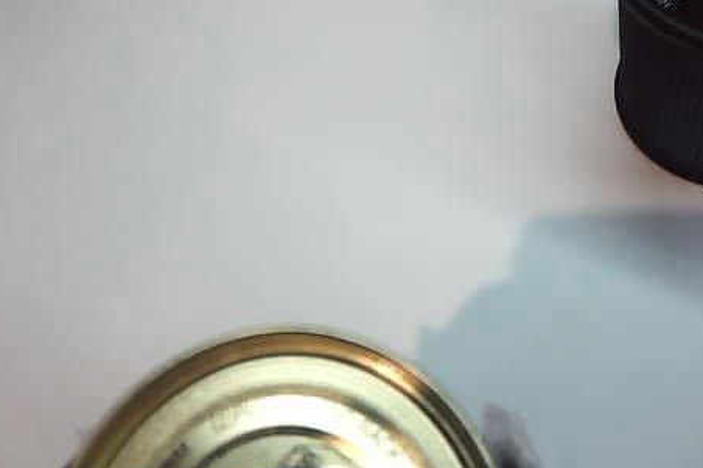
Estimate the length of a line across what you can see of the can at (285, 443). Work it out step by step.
Real size ≈ 5.0 cm
Opposite edges: (87, 443), (481, 443)
Size in pixels = 481 − 87 = 394 px
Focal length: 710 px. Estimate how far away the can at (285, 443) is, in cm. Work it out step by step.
Depth = focal length × real size ÷ size in pixels = 710 × 5.0 ÷ 394 = 9.0 cm
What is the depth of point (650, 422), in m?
0.231
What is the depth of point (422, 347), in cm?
26.5
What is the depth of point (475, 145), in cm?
28.8
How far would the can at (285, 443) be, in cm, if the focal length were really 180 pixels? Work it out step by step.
Depth = focal length × real size ÷ size in pixels = 180 × 5.0 ÷ 394 = 2.3 cm
